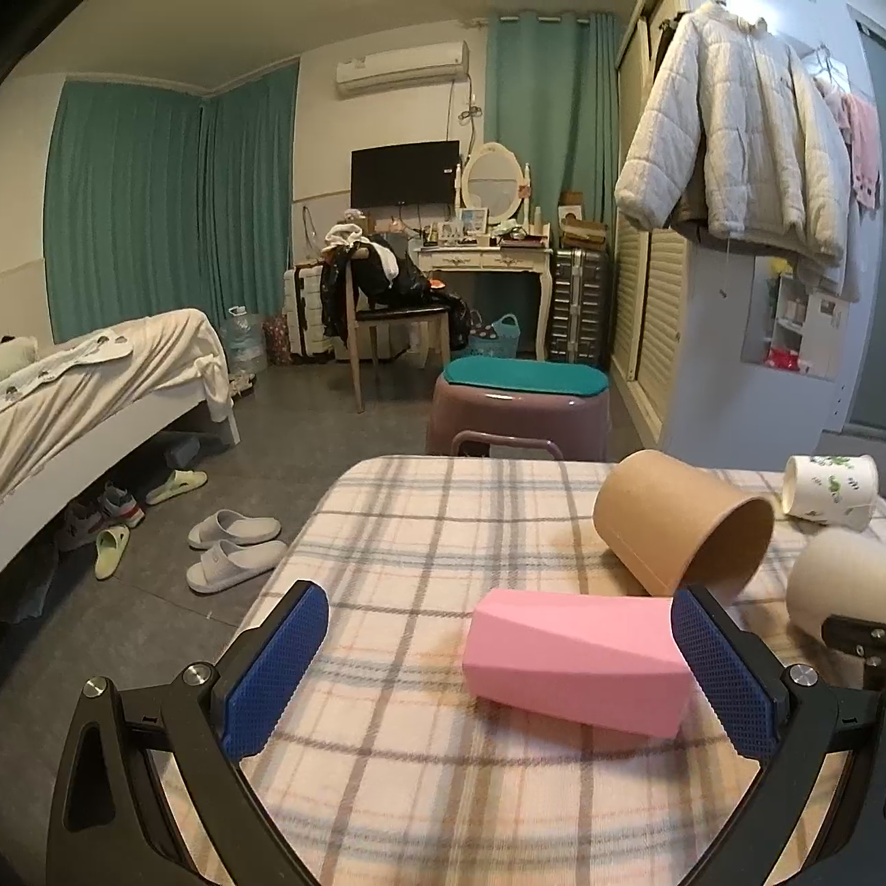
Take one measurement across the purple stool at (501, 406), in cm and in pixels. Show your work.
Real size: about 31.6 cm
Edge pixels: (432, 404), (608, 411)
Size in pixels = sqrt((608 - 432)^2 + (411 - 404)^2) = 176 px
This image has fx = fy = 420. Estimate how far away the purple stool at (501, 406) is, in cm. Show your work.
Depth = focal length * real size / size in pixels = 420 * 31.6 / 176 = 75.4 cm
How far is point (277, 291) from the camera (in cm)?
271.6
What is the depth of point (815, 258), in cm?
73.0
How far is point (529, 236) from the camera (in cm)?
204.4
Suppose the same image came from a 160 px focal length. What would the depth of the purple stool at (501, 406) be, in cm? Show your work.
Depth = focal length * real size / size in pixels = 160 * 31.6 / 176 = 28.7 cm
